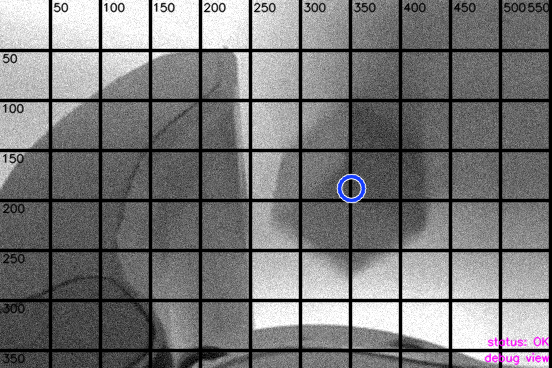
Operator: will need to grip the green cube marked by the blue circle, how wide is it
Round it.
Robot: Roughly 0.06 m.
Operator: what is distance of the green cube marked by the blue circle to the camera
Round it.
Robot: Roughly 0.23 m.
